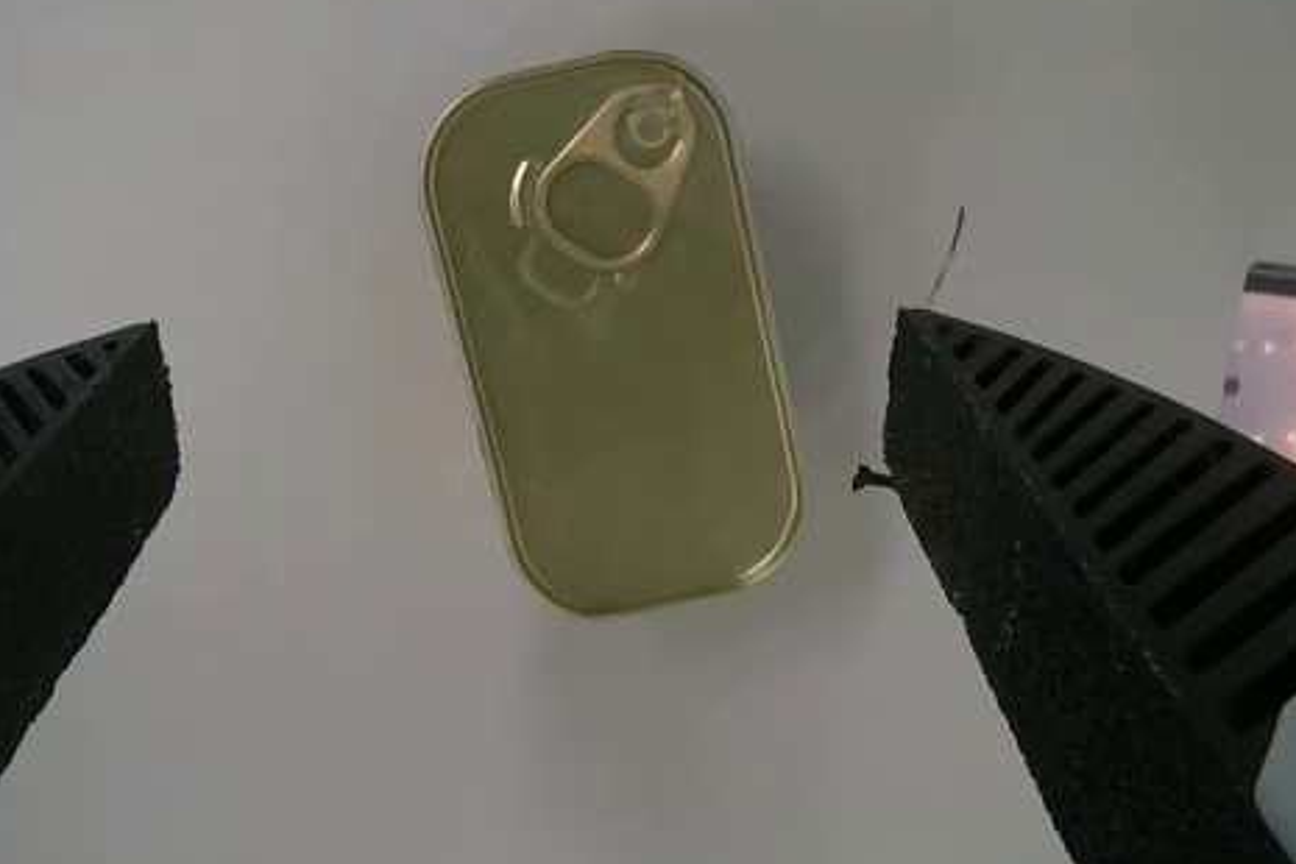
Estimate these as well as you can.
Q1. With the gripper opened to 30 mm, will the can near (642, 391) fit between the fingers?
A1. No

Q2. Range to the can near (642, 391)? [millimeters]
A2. That's 201 mm.

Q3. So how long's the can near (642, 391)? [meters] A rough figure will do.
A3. It's about 0.10 m long.

